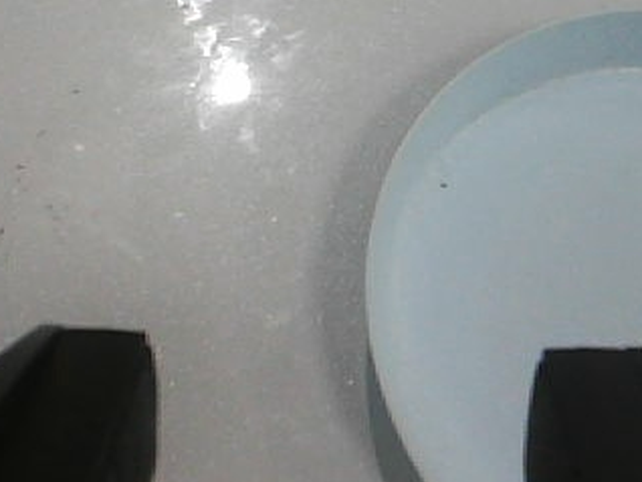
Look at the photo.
* **far object the point at 57,359 vs the point at 81,210:** The point at 81,210
* **estimated depth of the point at 5,11:** 32 cm
* **farther item, the point at 7,438 vs the point at 459,236:** The point at 459,236
